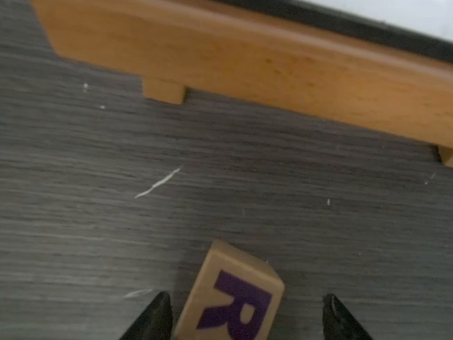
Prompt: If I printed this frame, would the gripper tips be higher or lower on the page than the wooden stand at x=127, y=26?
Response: lower

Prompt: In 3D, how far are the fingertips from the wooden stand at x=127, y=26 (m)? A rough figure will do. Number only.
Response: 0.10

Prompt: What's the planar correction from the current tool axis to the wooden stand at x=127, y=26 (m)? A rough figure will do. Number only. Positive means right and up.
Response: (-0.04, 0.09)

